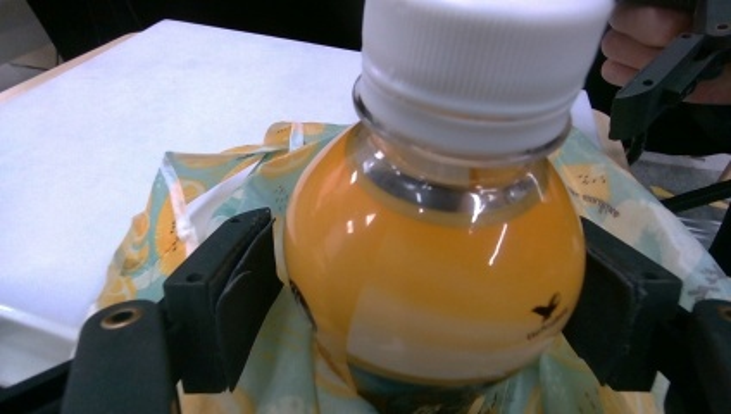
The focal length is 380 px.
Please tell me the depth of the bottle at pixel (x=431, y=278) as seen from the camera. Answer in inches. Digits only.
2.2
Is point (x=138, y=123) nearer to the camera than point (x=299, y=56), or the other way round?
point (x=138, y=123)
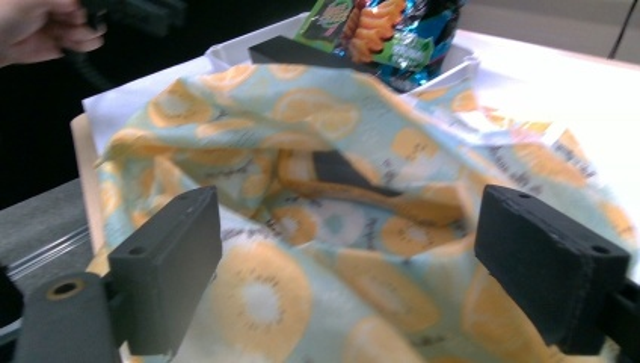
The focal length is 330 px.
Please tell me the depth of point (x=601, y=313) as seen from the camera. Answer in inches. Digits only.
2.5
Is the fabric at pixel (x=302, y=227) nearer to the camera than point (x=94, y=18), or the other way round?
fabric at pixel (x=302, y=227)
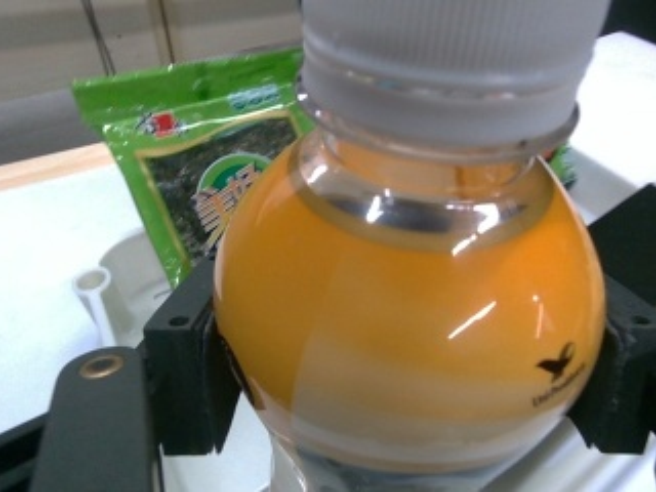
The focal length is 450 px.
Please tell me the depth of the white cap at pixel (x=447, y=68) as seen from the camera. Answer in inches. Digits only.
1.8
Is point (x=339, y=37) nearer to the camera than the green seaweed packet at pixel (x=201, y=154), or the other way round?
point (x=339, y=37)
